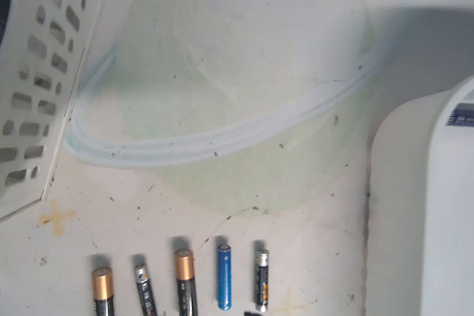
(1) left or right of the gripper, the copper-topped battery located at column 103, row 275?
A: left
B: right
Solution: A
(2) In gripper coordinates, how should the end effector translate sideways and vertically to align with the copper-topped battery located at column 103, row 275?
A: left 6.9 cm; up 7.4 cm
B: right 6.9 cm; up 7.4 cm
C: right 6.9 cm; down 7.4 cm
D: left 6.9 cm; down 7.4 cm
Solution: D
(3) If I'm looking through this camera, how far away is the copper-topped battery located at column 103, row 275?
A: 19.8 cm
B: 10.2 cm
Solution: A
